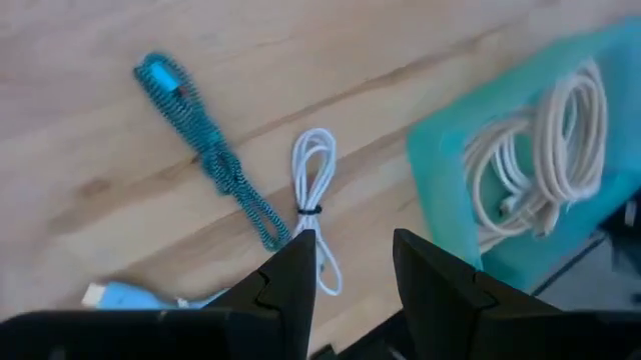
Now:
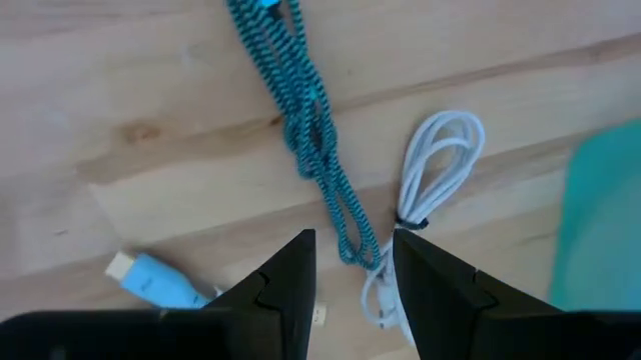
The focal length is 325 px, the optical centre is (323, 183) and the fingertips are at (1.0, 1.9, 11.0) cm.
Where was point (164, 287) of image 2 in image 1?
[134, 304]
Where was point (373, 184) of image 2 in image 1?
[275, 189]
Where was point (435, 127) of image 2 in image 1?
[304, 142]
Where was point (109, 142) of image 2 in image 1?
[72, 200]
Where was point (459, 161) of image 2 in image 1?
[325, 160]
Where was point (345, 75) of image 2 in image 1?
[233, 121]
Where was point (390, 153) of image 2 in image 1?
[281, 165]
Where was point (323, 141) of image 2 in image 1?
[230, 166]
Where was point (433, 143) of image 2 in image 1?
[306, 152]
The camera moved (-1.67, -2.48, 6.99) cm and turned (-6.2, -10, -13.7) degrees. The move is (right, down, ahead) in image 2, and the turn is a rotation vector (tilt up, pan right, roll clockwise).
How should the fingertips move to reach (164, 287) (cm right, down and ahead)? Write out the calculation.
Match in image 1: (134, 304)
Lens distortion: small
With the camera's turn undone = (134, 304) rotated by (6.2, 10, 13.7) degrees = (191, 221)
Parallax in y = 221 - 287 = -66 px
Pixels from centre = 221 - 183 = 38 px
Depth = (focal length * move down - pixels from centre * move ahead) / parallax = (325 * (-2.48) - 38 * 6.99) / (-66) = (-806 - 265.62) / (-66) = -1071.62 / (-66) = 16.2 cm
Right of the camera = (x - centre x) * depth / focal length = (164 - 323) * 16.2 / 325 = -7.9 cm
Down from the camera = (y - centre y) * depth / focal length = (287 - 183) * 16.2 / 325 = 5.2 cm
From the fingertips = (right, down, depth) - fingertips = (-7.9, 5.2, 16.2) - (1.0, 1.9, 11.0) = (-8.9, 3.3, 5.2) cm
Between the fingers? no
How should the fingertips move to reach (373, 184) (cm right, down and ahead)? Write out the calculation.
Match in image 1: (275, 189)
Lens distortion: small
With the camera's turn undone = (275, 189) rotated by (6.2, 10, 13.7) degrees = (336, 149)
Parallax in x = 336 - 373 = -37 px
Pixels from centre = 336 - 323 = 13 px
Depth = (focal length * move right - pixels from centre * move ahead) / parallax = (325 * (-1.67) - 13 * 6.99) / (-37) = (-542.75 - 90.87) / (-37) = -633.62 / (-37) = 17.1 cm
Right of the camera = (x - centre x) * depth / focal length = (373 - 323) * 17.1 / 325 = 2.6 cm
Down from the camera = (y - centre y) * depth / focal length = (184 - 183) * 17.1 / 325 = 0.1 cm
From the fingertips = (right, down, depth) - fingertips = (2.6, 0.1, 17.1) - (1.0, 1.9, 11.0) = (1.6, -1.8, 6.1) cm
Between the fingers? no
